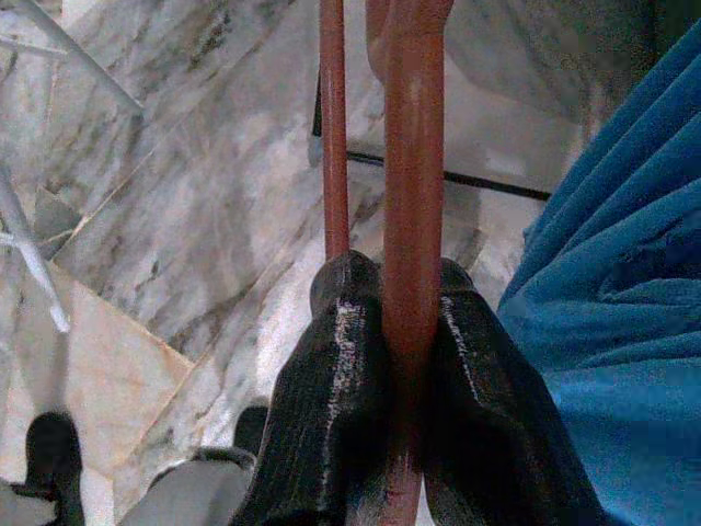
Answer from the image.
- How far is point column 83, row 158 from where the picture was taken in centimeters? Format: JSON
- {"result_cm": 77.1}
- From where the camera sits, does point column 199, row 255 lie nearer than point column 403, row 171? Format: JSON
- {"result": false}
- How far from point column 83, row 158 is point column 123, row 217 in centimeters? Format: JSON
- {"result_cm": 13.3}
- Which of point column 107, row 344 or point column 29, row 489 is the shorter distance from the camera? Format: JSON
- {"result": "point column 29, row 489"}
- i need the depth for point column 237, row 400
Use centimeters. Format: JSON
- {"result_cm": 70.3}
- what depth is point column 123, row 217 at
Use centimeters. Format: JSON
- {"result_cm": 75.5}
